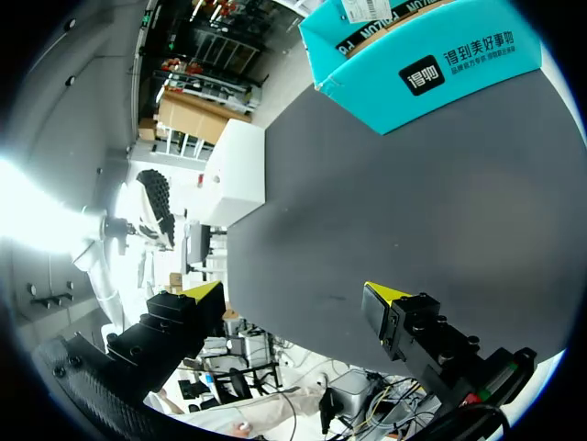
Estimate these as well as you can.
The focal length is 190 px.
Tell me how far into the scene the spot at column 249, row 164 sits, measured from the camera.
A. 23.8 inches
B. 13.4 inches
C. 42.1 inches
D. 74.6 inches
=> A. 23.8 inches
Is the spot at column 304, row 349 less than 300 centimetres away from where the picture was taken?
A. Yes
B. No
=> A. Yes
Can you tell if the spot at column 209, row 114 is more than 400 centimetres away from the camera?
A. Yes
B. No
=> B. No
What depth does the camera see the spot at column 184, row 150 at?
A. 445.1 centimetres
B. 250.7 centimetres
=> A. 445.1 centimetres
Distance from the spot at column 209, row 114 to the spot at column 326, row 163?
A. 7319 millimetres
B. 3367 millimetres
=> B. 3367 millimetres
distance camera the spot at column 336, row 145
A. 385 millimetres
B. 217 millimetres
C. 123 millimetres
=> A. 385 millimetres
